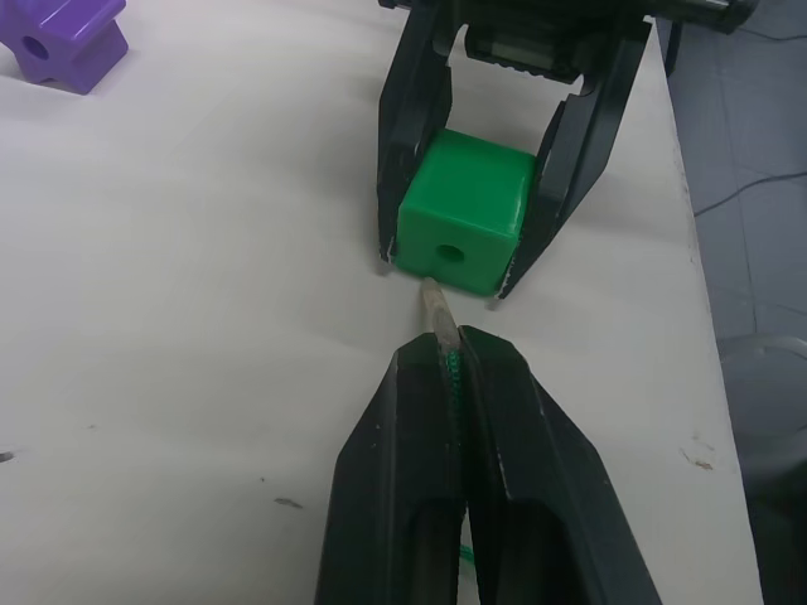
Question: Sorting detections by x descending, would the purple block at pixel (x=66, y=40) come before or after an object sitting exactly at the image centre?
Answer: after

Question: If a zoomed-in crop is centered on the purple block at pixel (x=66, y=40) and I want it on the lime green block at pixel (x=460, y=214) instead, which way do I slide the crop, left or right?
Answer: right

